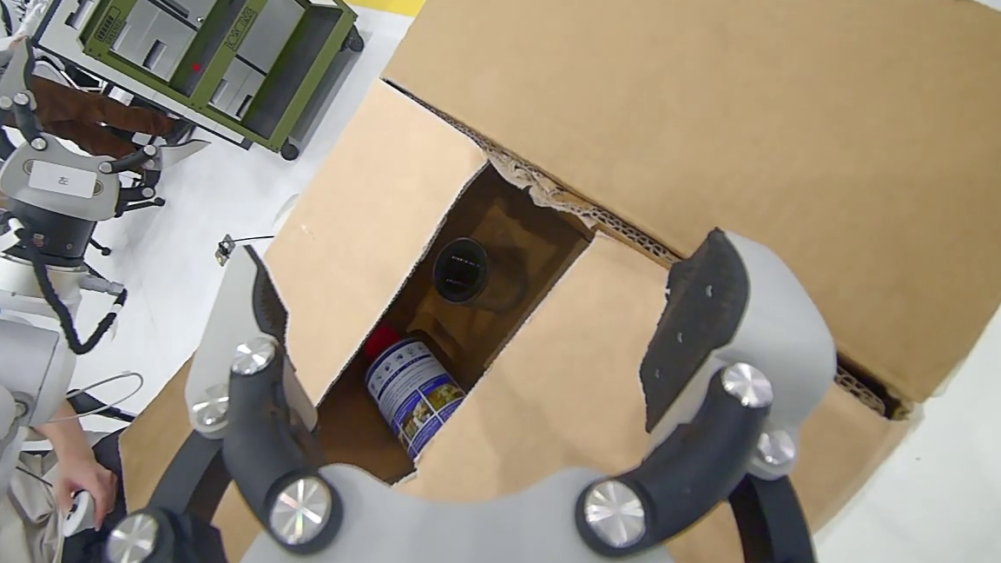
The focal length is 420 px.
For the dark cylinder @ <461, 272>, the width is 4.8 cm.
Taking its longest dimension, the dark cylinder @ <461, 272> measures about 8.1 cm.
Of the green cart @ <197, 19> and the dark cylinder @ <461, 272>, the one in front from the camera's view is the dark cylinder.
